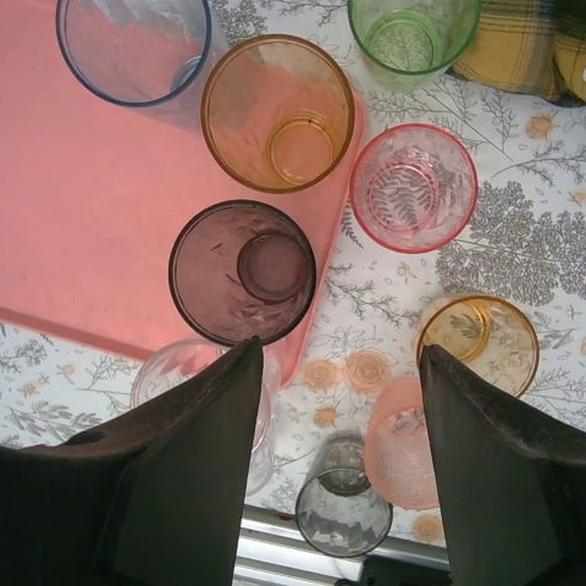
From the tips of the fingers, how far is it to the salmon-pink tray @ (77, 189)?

Around 35.5 cm.

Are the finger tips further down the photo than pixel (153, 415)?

No.

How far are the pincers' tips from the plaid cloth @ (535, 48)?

Around 29.6 cm.

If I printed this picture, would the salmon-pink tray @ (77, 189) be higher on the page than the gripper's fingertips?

Yes.

